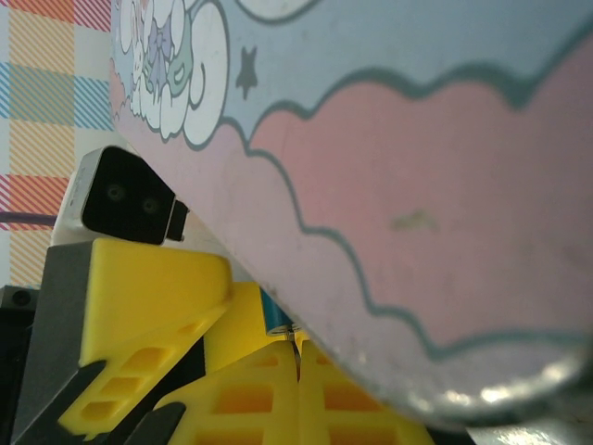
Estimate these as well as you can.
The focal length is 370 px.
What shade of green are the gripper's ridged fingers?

They're yellow, not green.

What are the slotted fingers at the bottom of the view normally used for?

Gripping and holding objects

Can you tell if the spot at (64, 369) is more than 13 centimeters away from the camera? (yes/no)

No.

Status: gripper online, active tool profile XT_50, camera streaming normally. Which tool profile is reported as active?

XT_50

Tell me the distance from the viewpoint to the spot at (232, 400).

The spot at (232, 400) sits about 7.1 centimeters away.

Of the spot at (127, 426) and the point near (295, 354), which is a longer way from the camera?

The spot at (127, 426) is further away.

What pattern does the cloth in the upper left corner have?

It has a multicoloured checked pattern with hatched squares.

